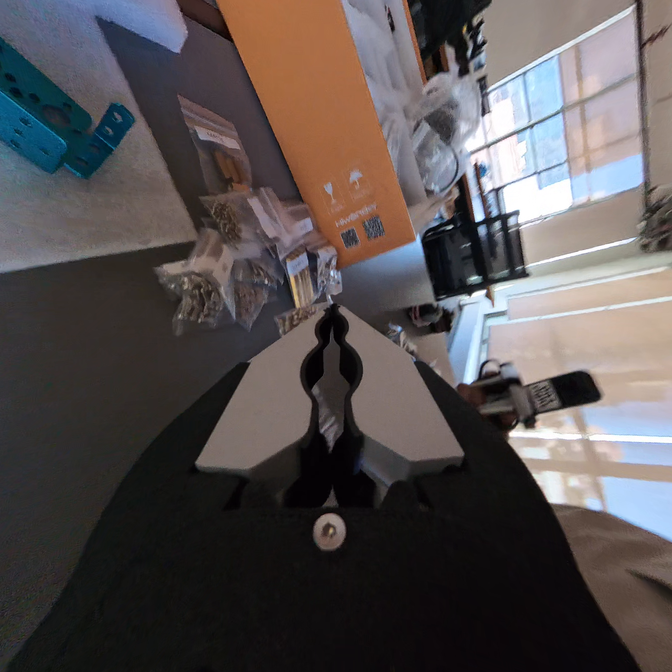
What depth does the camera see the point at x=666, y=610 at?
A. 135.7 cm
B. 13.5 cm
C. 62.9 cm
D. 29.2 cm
D.

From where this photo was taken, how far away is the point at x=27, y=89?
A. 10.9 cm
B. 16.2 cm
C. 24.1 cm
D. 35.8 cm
A.

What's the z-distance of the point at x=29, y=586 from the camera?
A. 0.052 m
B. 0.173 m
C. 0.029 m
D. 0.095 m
D.

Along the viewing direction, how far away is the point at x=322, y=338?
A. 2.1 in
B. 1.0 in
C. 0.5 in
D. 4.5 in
D.

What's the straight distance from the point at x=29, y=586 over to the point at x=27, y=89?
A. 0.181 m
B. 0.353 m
A.

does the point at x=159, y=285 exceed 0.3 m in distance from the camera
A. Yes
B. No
B.

